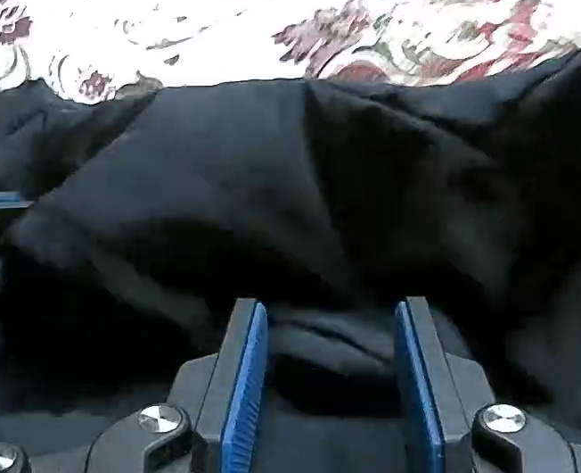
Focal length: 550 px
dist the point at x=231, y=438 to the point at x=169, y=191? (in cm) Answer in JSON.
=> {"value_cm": 10.0}
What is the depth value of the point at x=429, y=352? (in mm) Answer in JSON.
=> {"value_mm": 98}
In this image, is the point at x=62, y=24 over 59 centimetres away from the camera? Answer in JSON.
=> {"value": false}
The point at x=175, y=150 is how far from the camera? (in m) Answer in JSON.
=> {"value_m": 0.169}
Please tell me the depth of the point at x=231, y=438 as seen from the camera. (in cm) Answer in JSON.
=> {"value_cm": 7.9}
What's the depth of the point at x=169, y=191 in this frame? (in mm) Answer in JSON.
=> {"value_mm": 165}
